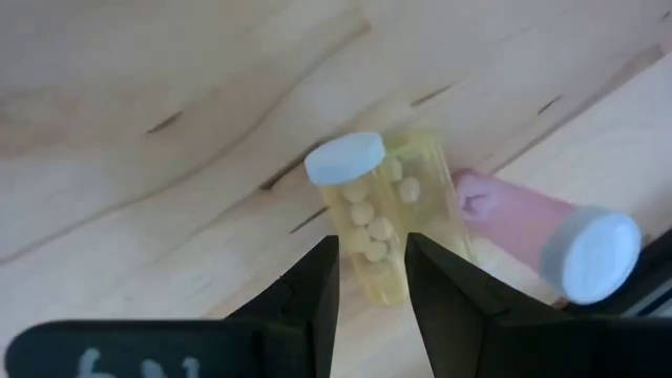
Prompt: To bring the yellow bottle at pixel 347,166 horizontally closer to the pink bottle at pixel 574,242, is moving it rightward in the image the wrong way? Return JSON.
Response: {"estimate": "no"}

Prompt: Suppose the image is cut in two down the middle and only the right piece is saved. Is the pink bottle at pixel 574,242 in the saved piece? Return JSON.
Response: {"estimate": "yes"}

